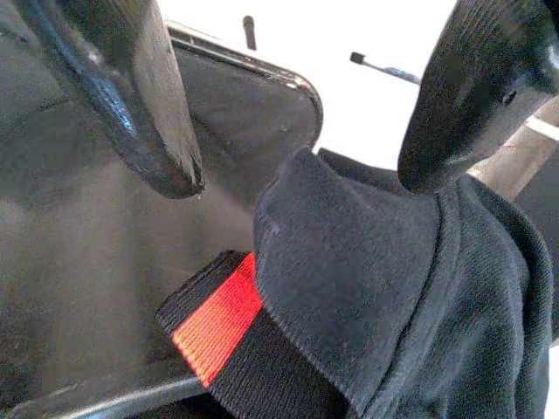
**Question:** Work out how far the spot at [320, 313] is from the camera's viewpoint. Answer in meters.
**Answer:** 0.080 m

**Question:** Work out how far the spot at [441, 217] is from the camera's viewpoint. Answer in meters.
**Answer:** 0.118 m

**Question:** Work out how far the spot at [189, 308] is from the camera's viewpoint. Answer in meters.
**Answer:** 0.088 m

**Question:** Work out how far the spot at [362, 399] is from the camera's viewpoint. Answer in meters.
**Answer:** 0.071 m

